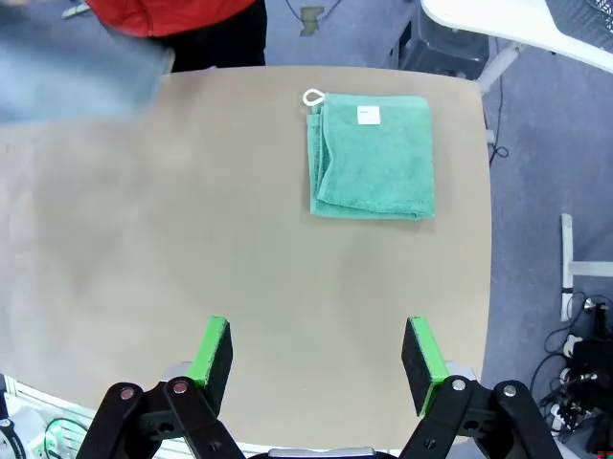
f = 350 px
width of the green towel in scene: 0.177 meters.
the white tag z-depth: 0.479 meters.
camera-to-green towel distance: 0.468 meters.
